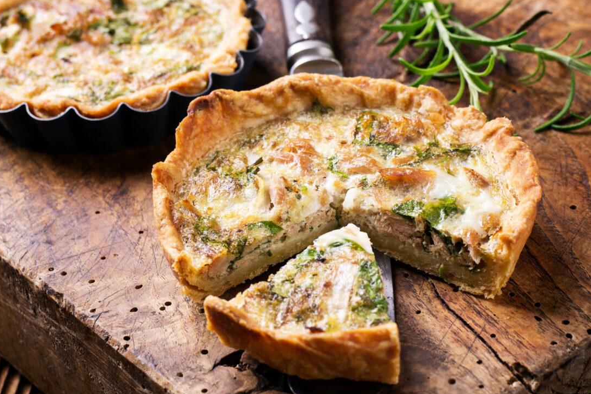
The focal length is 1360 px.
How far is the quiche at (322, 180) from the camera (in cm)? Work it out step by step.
Edge pixels: (153, 184), (540, 184)
True span ≈ 11.9 cm
Apparent span = 540 - 153 = 387 px
Distance from the camera = focal length · true span / apparent span = 1360 · 11.9 / 387 = 41.8 cm
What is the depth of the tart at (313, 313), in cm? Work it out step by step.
Edge pixels: (203, 305), (387, 305)
True span ≈ 5.1 cm
Apparent span = 387 - 203 = 184 px
Distance from the camera = focal length · true span / apparent span = 1360 · 5.1 / 184 = 37.7 cm
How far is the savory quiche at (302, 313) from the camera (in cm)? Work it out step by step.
Edge pixels: (204, 304), (387, 304)
True span ≈ 5.1 cm
Apparent span = 387 - 204 = 183 px
Distance from the camera = focal length · true span / apparent span = 1360 · 5.1 / 183 = 37.9 cm
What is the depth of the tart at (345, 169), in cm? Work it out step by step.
Edge pixels: (151, 184), (538, 181)
True span ≈ 11.9 cm
Apparent span = √((538 - 151)² + (184 - 181)²) = 387 px
Distance from the camera = focal length · true span / apparent span = 1360 · 11.9 / 387 = 41.8 cm
